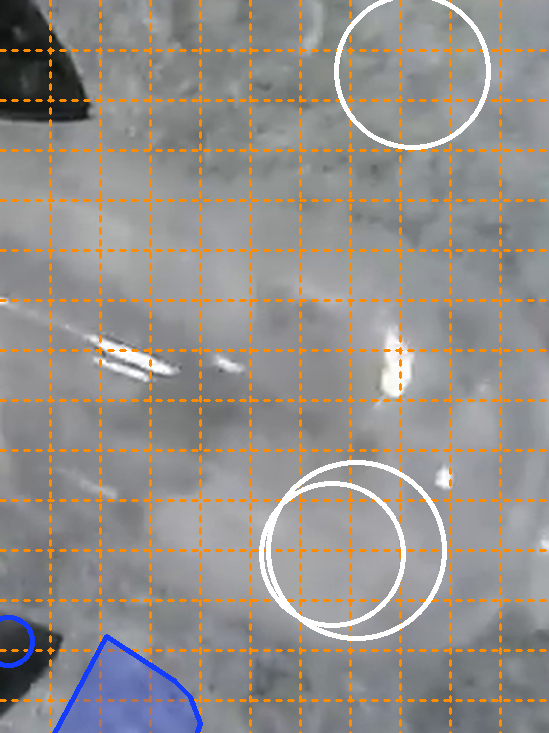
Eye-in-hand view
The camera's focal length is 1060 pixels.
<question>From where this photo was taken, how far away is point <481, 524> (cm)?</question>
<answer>around 12.7 centimetres</answer>
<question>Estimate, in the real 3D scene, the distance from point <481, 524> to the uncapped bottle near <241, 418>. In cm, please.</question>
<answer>around 3.1 centimetres</answer>
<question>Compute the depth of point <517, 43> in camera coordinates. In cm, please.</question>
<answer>around 12.5 centimetres</answer>
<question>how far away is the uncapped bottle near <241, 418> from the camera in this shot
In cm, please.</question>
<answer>around 13.2 centimetres</answer>
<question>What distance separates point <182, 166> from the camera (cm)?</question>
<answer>around 14.1 centimetres</answer>
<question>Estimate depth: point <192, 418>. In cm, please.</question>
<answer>around 13.4 centimetres</answer>
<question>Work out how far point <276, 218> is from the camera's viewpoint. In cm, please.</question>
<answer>around 13.7 centimetres</answer>
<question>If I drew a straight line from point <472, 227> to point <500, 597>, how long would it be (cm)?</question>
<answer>around 4.4 centimetres</answer>
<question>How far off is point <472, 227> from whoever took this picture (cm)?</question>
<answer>around 12.9 centimetres</answer>
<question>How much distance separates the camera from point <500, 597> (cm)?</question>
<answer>around 13.2 centimetres</answer>
